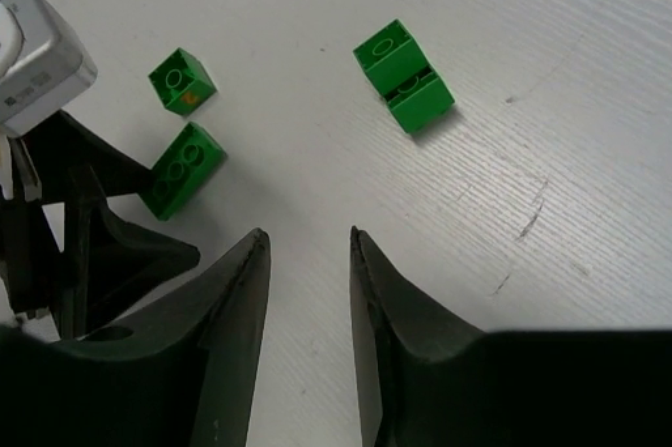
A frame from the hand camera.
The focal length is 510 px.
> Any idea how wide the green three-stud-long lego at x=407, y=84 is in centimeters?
2.9 cm
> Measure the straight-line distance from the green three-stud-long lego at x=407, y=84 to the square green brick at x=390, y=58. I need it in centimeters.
1.9 cm
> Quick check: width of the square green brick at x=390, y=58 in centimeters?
3.1 cm
